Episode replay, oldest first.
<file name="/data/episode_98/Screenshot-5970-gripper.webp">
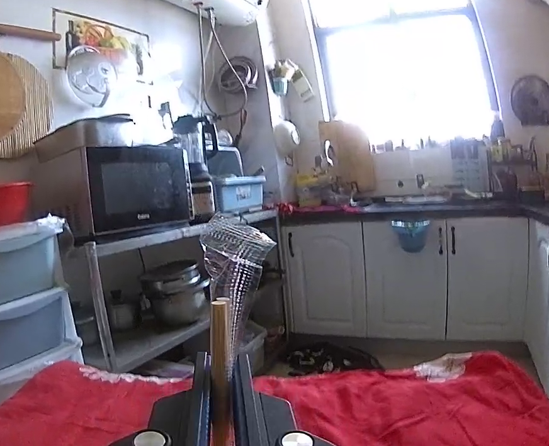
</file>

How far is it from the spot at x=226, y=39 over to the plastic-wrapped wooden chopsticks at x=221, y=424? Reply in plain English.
distance from the spot at x=226, y=39 to the plastic-wrapped wooden chopsticks at x=221, y=424 is roughly 2.49 m

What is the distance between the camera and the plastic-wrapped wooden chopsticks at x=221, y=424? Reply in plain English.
Seen from the camera, the plastic-wrapped wooden chopsticks at x=221, y=424 lie at a depth of 0.10 m.

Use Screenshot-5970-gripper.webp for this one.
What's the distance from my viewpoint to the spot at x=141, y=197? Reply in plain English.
Along the camera's viewing axis, the spot at x=141, y=197 is 1.14 m out.

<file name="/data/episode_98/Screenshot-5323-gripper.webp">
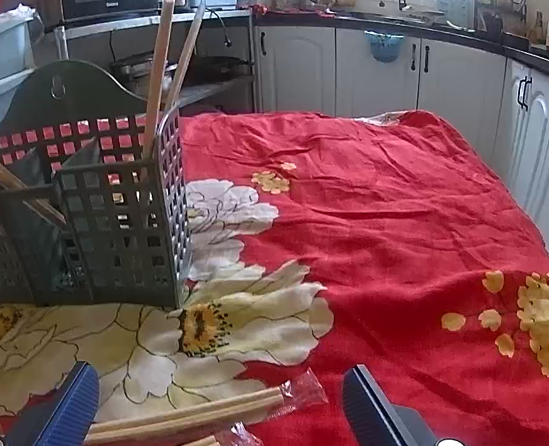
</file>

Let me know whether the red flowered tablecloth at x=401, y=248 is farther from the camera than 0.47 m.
No

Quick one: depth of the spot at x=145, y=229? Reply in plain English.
From the lens, the spot at x=145, y=229 is about 0.21 m away.

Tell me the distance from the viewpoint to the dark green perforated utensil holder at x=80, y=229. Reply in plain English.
The camera sees the dark green perforated utensil holder at x=80, y=229 at a depth of 0.21 m.

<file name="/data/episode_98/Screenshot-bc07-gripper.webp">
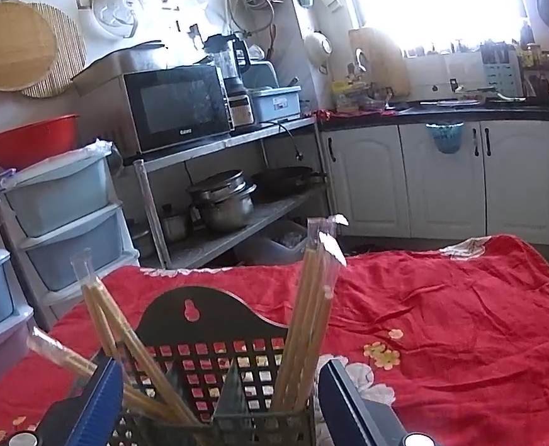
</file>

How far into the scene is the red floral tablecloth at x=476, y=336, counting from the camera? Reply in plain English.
From the viewpoint of this photo, the red floral tablecloth at x=476, y=336 is 0.38 m away.

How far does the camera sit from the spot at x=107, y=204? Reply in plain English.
In this image, the depth of the spot at x=107, y=204 is roughly 1.02 m.

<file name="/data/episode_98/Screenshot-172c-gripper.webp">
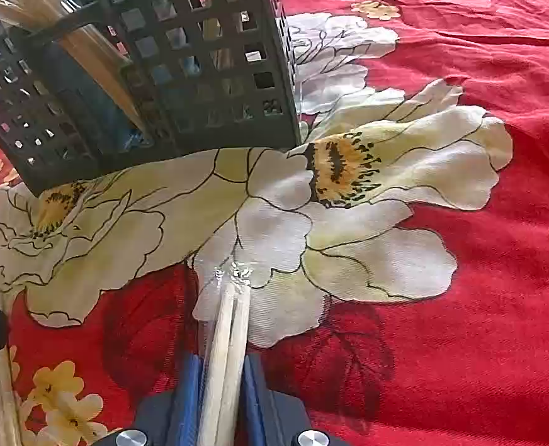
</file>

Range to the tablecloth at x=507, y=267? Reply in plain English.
The tablecloth at x=507, y=267 sits 0.12 m from the camera.

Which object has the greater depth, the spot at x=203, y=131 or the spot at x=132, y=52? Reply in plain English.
Of the spot at x=203, y=131 and the spot at x=132, y=52, the more distant from the viewpoint is the spot at x=203, y=131.

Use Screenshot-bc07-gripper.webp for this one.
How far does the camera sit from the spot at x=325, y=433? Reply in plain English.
In camera coordinates, the spot at x=325, y=433 has a depth of 0.31 m.

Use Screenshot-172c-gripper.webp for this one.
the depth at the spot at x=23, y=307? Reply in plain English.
The z-distance from the camera to the spot at x=23, y=307 is 0.15 m.

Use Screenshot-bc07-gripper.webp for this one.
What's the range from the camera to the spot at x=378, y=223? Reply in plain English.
The distance between the camera and the spot at x=378, y=223 comes out to 2.05 m.

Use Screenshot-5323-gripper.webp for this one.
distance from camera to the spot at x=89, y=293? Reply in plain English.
Judging by eye, the spot at x=89, y=293 is 0.23 m from the camera.

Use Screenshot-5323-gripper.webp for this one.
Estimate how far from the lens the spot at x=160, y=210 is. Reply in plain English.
The scene depth at the spot at x=160, y=210 is 0.21 m.

